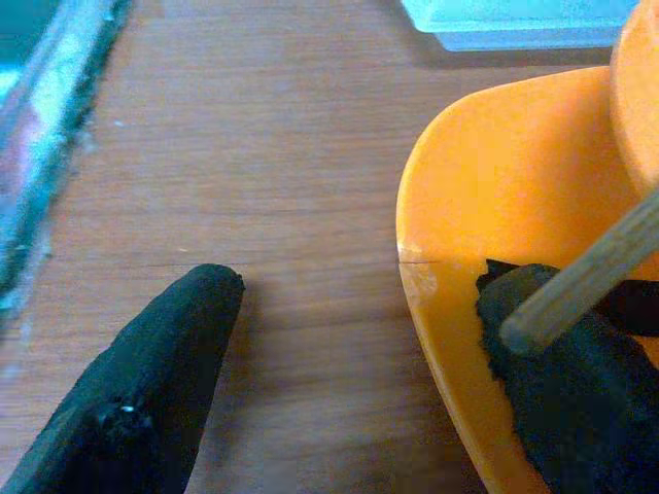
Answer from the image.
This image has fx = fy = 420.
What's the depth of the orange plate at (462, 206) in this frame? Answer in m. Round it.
Around 0.12 m
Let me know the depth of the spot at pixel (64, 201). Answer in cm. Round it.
Around 13 cm
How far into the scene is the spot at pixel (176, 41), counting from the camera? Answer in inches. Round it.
Around 7 in
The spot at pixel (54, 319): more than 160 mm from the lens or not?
No
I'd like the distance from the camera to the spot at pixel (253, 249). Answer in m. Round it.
Around 0.12 m
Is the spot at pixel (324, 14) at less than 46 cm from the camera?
Yes
